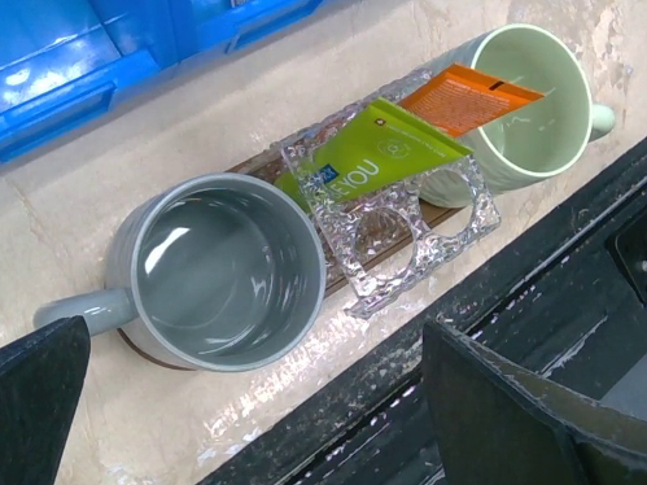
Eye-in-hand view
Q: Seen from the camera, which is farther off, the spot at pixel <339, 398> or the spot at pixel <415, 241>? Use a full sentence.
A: Of the spot at pixel <339, 398> and the spot at pixel <415, 241>, the one farther from the camera is the spot at pixel <339, 398>.
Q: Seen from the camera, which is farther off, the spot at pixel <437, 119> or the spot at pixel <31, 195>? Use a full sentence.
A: Of the spot at pixel <437, 119> and the spot at pixel <31, 195>, the one farther from the camera is the spot at pixel <31, 195>.
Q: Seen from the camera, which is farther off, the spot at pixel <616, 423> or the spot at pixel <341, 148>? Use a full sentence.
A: Of the spot at pixel <616, 423> and the spot at pixel <341, 148>, the one farther from the camera is the spot at pixel <341, 148>.
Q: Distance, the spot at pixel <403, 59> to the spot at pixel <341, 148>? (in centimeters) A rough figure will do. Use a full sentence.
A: The segment joining the spot at pixel <403, 59> and the spot at pixel <341, 148> has a length of 22 centimeters.
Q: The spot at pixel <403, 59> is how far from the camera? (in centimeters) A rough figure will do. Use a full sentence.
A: The estimated depth of the spot at pixel <403, 59> from the camera is 43 centimeters.
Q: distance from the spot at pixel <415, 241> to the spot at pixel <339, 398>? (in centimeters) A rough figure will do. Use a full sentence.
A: A straight line from the spot at pixel <415, 241> to the spot at pixel <339, 398> would be 15 centimeters long.
